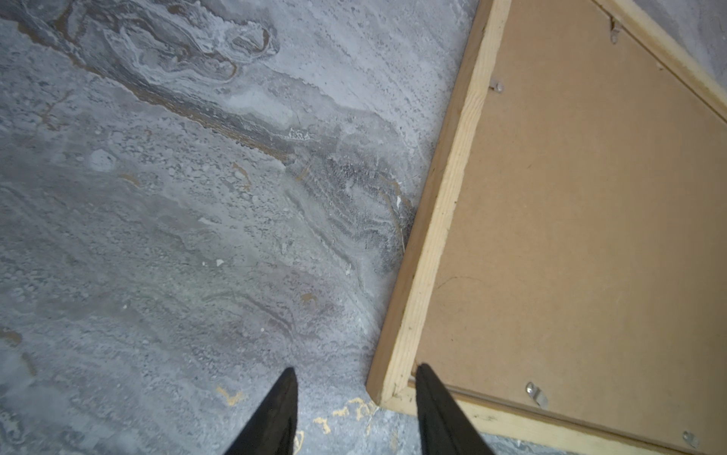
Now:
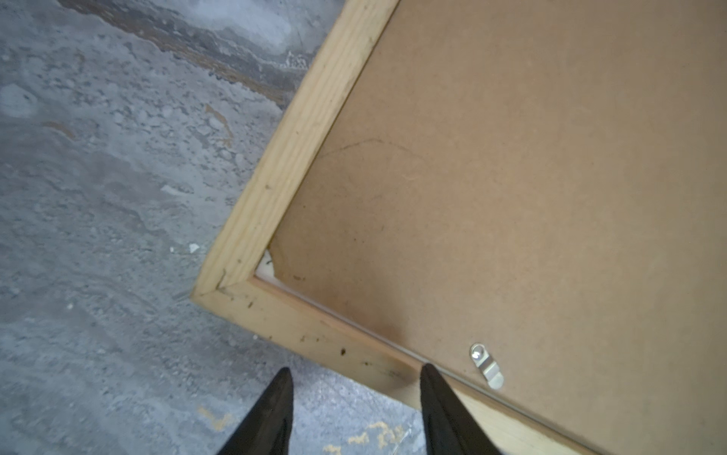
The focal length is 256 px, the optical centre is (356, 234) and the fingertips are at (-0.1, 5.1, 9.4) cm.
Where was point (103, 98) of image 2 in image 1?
[162, 158]
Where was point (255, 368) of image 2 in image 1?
[261, 354]
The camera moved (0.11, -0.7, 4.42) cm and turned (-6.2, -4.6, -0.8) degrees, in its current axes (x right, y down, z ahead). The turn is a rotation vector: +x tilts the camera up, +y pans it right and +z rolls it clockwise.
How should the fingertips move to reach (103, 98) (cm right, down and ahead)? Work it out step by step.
In image 1: (162, 158)
Lens distortion: small
With the camera's turn undone = (162, 158) rotated by (6.2, 4.6, 0.8) degrees = (187, 129)
Disparity in x = 187 - 103 = 84 px
Pixels from centre = 187 - 356 = -169 px
Depth = (focal length * move right - pixels from centre * move ahead) / disparity = (256 * 0.11 - (-169) * 4.42) / 84 = (28.16 - (-746.98)) / 84 = 775.14 / 84 = 9.2 cm
Right of the camera ≈ -9.2 cm
Down from the camera ≈ -4.6 cm
Offset = (right, down, depth) - fingertips = (-9.2, -4.6, 9.2) - (-0.1, 5.1, 9.4) = (-9.1, -9.7, -0.2) cm
Between the fingers? no
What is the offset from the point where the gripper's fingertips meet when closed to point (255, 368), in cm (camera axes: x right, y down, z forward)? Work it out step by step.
In image 1: (261, 354)
Lens distortion: small
With the camera's turn undone = (261, 354) rotated by (6.2, 4.6, 0.8) degrees = (286, 318)
Disparity in y = 318 - 368 = -50 px
Pixels from centre = 318 - 234 = 84 px
Depth = (focal length * move down - pixels from centre * move ahead) / disparity = (256 * (-0.7) - 84 * 4.42) / (-50) = (-179.2 - 371.28) / (-50) = -550.48 / (-50) = 11.0 cm
Right of the camera ≈ -4.4 cm
Down from the camera ≈ 5.4 cm
Offset = (right, down, depth) - fingertips = (-4.4, 5.4, 11.0) - (-0.1, 5.1, 9.4) = (-4.3, 0.3, 1.6) cm
Between the fingers? maybe
